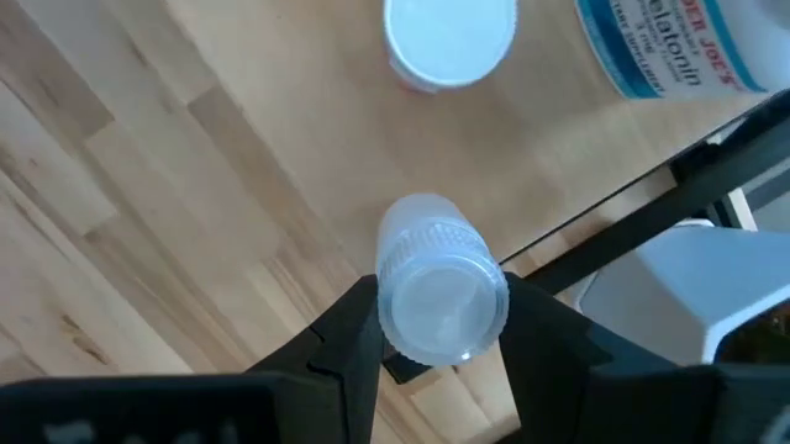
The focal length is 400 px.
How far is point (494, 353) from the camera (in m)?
0.348
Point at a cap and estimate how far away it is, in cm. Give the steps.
Pixel: (394, 313)
Edges: (378, 279), (505, 279)
Span in the image = 505 - 378 = 127 px
Actual span ≈ 2.8 cm
Distance from the camera = focal length × actual span / span in the image = 400 × 2.8 / 127 = 8.8 cm
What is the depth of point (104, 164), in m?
0.278
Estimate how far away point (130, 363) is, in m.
0.320
